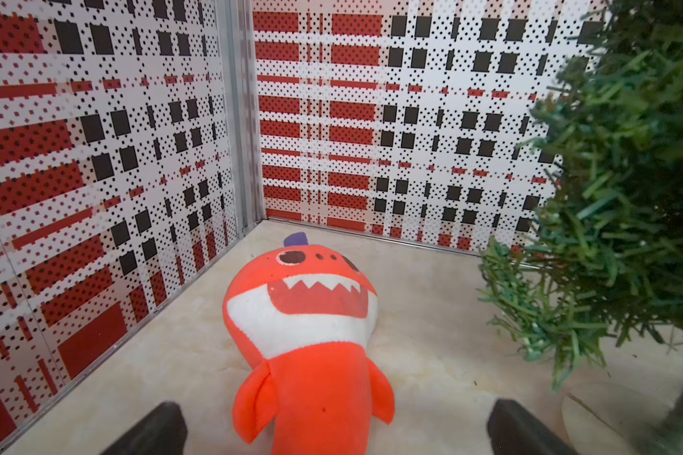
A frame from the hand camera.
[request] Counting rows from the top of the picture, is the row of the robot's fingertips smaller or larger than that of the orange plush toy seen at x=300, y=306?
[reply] larger
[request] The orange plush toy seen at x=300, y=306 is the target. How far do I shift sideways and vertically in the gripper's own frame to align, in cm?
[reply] left: 2.5 cm, down: 5.7 cm
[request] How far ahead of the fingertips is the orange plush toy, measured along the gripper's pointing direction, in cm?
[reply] 11.9 cm
